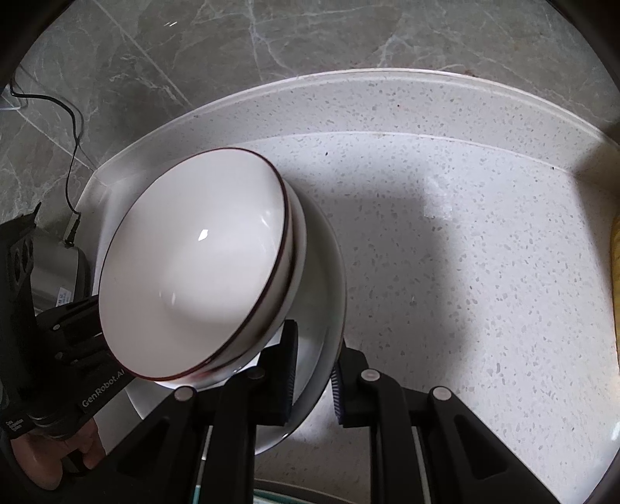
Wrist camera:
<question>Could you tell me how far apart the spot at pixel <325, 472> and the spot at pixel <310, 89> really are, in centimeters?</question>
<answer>28.6 centimeters</answer>
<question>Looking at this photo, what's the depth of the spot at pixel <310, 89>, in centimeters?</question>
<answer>15.7 centimeters</answer>
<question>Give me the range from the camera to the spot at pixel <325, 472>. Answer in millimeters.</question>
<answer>115 millimeters</answer>
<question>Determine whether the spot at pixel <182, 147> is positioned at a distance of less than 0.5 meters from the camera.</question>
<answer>yes</answer>
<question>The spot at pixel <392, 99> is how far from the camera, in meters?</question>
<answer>0.146 meters</answer>
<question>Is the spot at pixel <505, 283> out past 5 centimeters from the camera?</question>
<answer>yes</answer>
